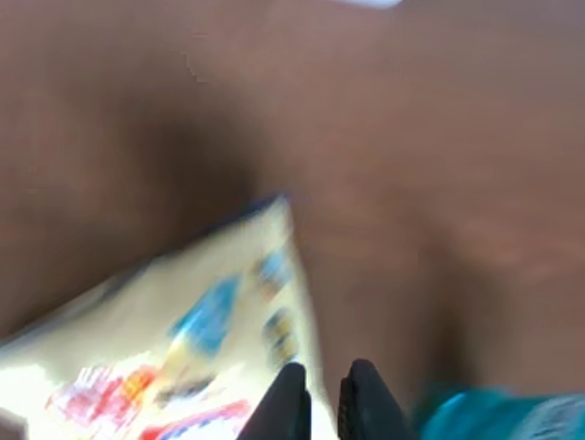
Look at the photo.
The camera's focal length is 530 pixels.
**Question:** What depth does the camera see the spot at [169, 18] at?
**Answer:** The depth is 29.0cm.

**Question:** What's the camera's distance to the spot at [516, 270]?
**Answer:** 30.5cm.

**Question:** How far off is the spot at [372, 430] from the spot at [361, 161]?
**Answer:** Just about 23.7cm.

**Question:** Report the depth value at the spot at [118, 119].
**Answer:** It's about 26.1cm away.

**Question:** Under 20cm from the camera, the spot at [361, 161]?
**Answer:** No

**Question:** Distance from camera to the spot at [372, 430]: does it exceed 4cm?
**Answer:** Yes

